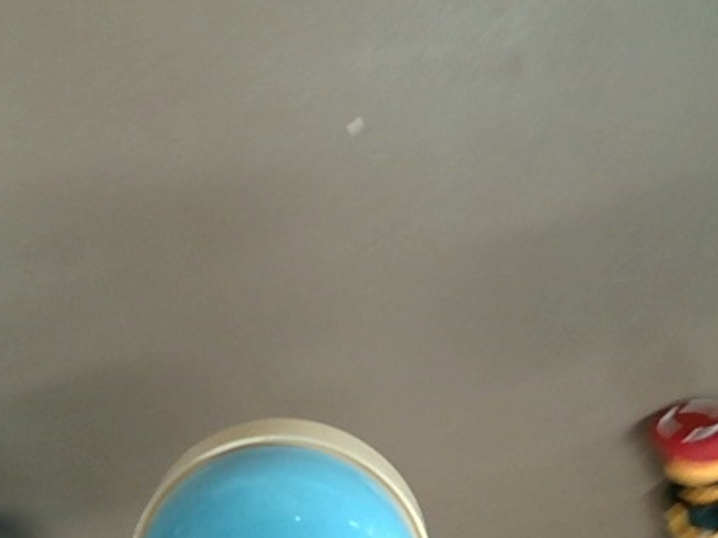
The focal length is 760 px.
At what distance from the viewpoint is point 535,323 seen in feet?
1.14

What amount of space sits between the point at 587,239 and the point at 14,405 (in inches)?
10.41

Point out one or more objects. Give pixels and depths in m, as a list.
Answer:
- red-capped button (709, 486): 0.345 m

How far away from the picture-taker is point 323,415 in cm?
34.1

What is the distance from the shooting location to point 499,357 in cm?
34.9

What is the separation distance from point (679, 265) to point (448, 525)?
16.2cm

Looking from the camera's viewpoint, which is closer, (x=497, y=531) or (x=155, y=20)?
(x=155, y=20)

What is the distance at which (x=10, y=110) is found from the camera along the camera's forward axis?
303 millimetres

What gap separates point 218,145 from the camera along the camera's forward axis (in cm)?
31.7

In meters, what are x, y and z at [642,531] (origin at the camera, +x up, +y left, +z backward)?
(-0.131, -0.142, -0.374)

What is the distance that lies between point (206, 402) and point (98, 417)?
0.05 meters

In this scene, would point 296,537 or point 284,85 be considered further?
point 284,85

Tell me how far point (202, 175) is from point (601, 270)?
7.17 inches

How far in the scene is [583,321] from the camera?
351mm

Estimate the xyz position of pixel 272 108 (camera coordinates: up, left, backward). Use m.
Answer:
(0.065, 0.036, -0.317)

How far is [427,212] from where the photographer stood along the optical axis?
1.093ft

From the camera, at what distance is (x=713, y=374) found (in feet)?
1.20
